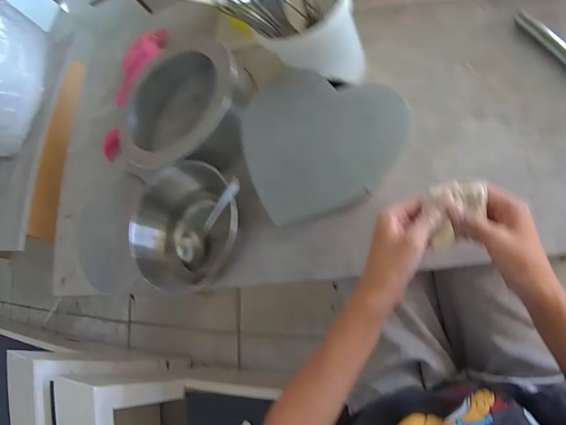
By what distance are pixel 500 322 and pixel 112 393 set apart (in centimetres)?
55.9

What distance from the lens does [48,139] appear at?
0.815 m

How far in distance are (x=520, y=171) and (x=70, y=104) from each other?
85.3 cm

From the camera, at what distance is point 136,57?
653 mm

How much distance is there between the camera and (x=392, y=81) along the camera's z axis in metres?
0.509

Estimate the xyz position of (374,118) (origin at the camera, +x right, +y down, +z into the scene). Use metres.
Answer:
(0.089, -0.094, 0.401)

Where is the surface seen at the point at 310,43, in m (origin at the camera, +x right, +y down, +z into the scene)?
(0.023, -0.182, 0.425)

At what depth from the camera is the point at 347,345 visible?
356 millimetres

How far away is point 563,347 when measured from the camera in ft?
0.968

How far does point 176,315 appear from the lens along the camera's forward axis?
1.128 metres

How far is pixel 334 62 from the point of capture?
448 millimetres

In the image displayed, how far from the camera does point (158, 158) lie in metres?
0.545

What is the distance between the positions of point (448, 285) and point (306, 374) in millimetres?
217

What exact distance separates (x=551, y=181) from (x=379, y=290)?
0.810 ft

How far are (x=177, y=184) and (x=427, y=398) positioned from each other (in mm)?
377

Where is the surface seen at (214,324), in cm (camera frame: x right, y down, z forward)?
(-19.1, 29.2, 107.5)

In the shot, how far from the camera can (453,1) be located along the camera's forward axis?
1.653ft
